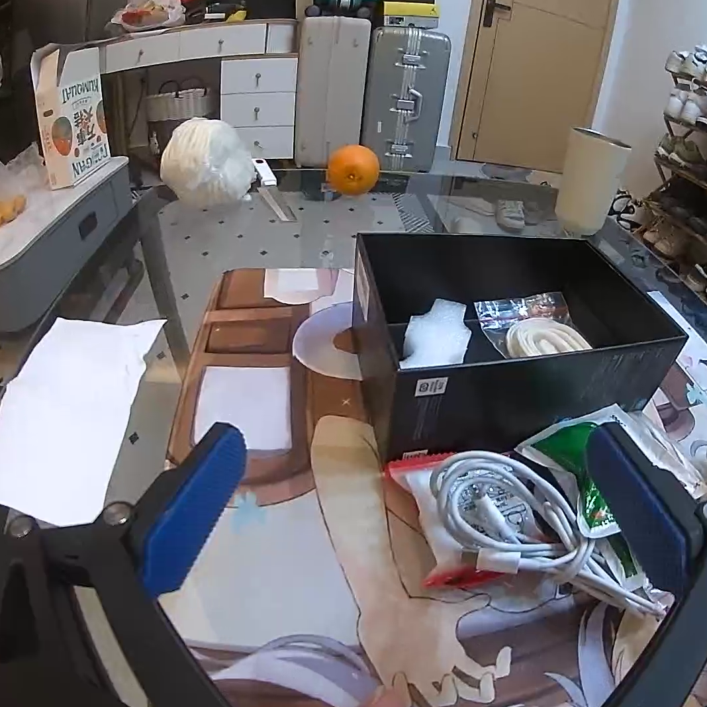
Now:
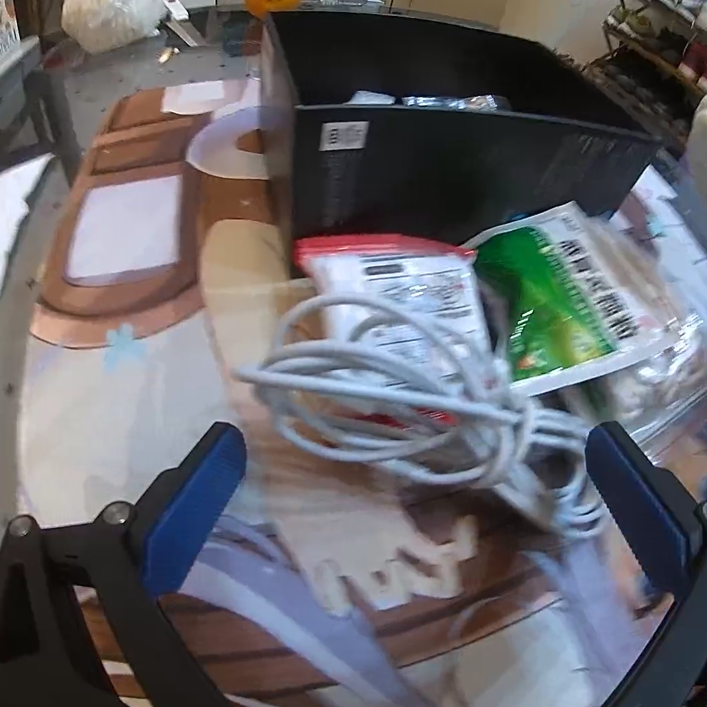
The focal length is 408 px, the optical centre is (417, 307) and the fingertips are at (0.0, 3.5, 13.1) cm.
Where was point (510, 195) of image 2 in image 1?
[561, 403]
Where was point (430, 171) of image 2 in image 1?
[495, 401]
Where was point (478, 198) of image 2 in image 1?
[536, 407]
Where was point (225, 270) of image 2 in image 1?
[331, 460]
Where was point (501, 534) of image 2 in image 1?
[530, 661]
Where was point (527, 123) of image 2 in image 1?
[570, 356]
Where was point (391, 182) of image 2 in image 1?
[465, 410]
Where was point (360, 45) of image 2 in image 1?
[436, 260]
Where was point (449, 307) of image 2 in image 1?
[507, 500]
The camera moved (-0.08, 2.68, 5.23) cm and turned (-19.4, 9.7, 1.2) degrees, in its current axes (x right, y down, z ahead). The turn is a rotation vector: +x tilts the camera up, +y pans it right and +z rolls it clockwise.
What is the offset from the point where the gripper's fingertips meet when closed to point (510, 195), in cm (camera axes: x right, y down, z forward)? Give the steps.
In image 1: (561, 403)
Lens distortion: too large to triangulate
Depth by eye ≈ 16.4 cm
Right of the camera ≈ 3.9 cm
Down from the camera ≈ -4.7 cm
Offset = (right, down, depth) - fingertips = (3.9, -4.7, 16.4) - (0.0, 3.5, 13.1) = (3.9, -8.2, 3.3) cm
Between the fingers? no
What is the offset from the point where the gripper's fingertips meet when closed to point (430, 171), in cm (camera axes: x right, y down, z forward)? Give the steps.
In image 1: (495, 401)
Lens distortion: too large to triangulate
Depth by eye ≈ 13.7 cm
Right of the camera = (x - centre x) × depth / focal length = (430 - 417) × 13.7 / 408 = 0.4 cm
Down from the camera = (y - centre y) × depth / focal length = (171 - 307) × 13.7 / 408 = -4.6 cm
Offset = (right, down, depth) - fingertips = (0.4, -4.6, 13.7) - (0.0, 3.5, 13.1) = (0.4, -8.1, 0.6) cm
Between the fingers? no
